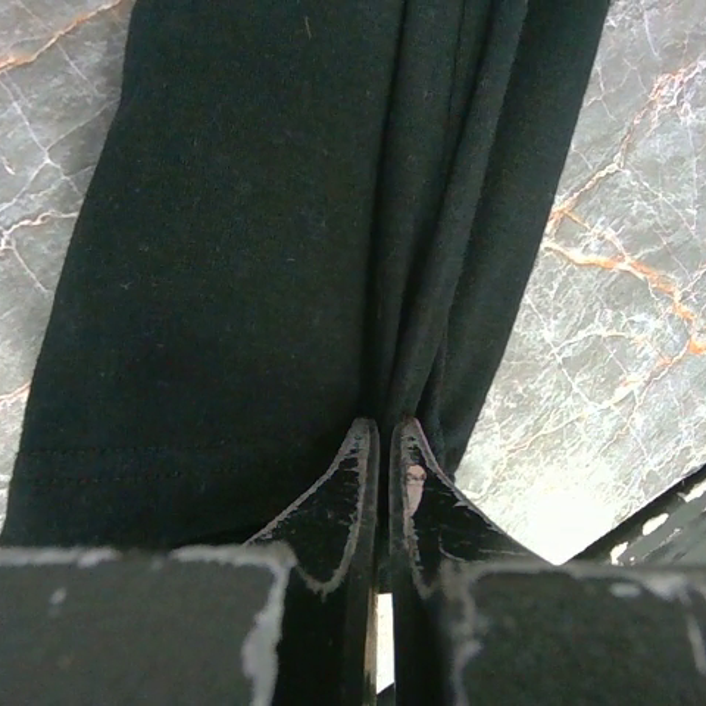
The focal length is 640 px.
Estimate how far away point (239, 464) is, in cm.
14.3
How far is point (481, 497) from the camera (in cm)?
17.5
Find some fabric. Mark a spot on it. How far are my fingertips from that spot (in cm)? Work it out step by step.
Where the fingertips would meet: at (385, 434), depth ≈ 14.9 cm
Fabric: at (303, 249), depth ≈ 14.2 cm
Forward = object depth - fingertip depth = 14.2 - 14.9 = -0.7 cm
Right of the fingertips ≈ -1.8 cm
Down from the fingertips ≈ -4.2 cm
Distance = sqrt(forward^2 + right^2 + down^2) = sqrt((-0.7)^2 + (-1.8)^2 + (-4.2)^2) = 4.6 cm
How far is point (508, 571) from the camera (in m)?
0.033
